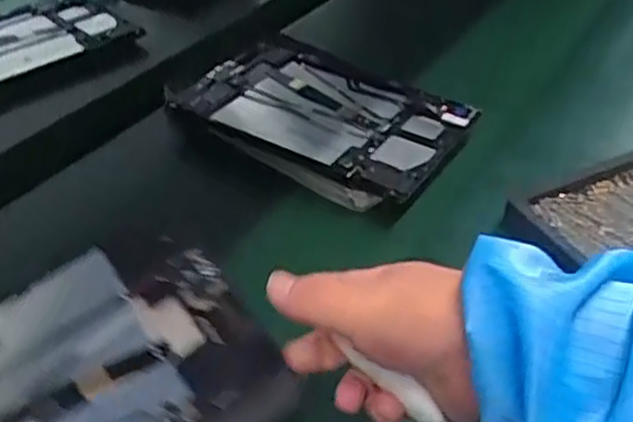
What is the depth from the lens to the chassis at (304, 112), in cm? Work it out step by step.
Opposite edges: (165, 88), (424, 187)
Real size across the line of sight ≈ 24.8 cm
Size in pixels = sqrt((424 - 165)^2 + (187 - 88)^2) = 277 px
Focal length ≈ 680 px
Distance from the camera = focal length * real size / size in pixels = 680 * 24.8 / 277 = 60.9 cm
